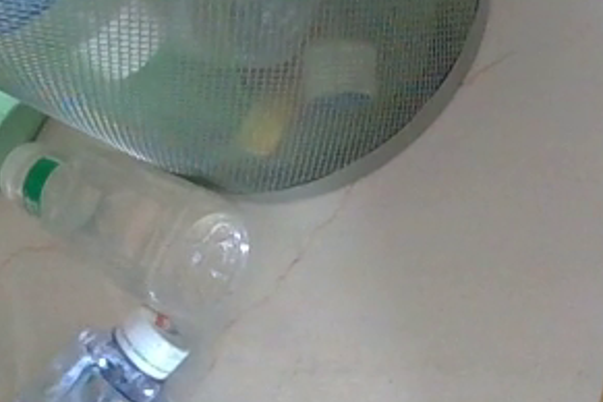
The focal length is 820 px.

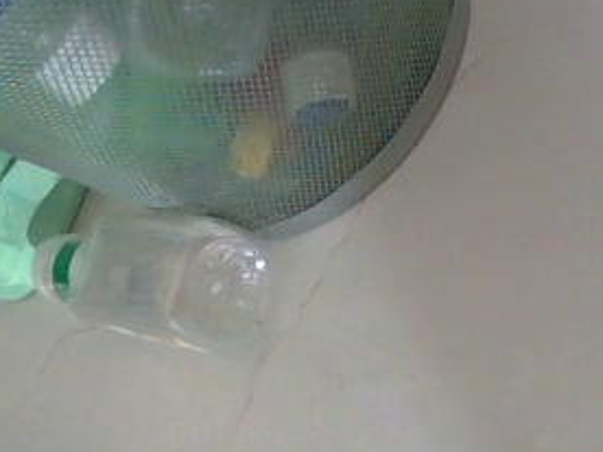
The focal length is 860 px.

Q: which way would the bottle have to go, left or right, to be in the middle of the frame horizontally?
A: right
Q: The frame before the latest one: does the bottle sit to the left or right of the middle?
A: left
